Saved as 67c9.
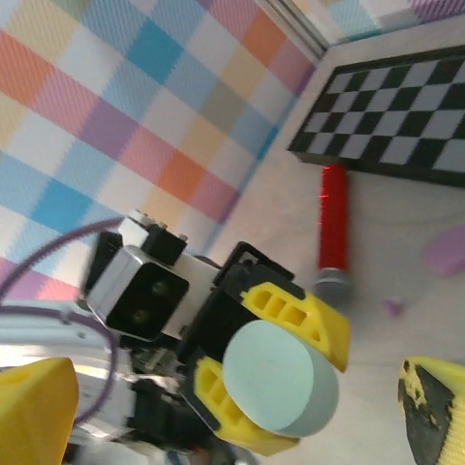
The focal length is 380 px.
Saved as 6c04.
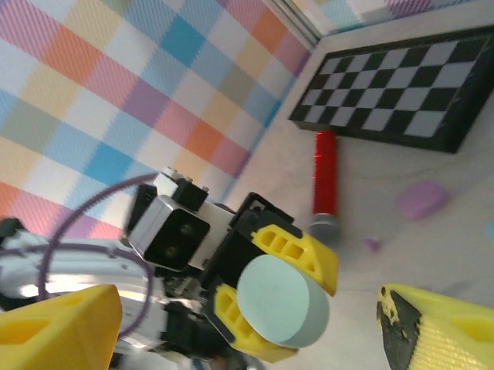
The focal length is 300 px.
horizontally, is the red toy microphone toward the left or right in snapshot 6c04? right
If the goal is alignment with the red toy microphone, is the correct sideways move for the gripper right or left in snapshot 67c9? right
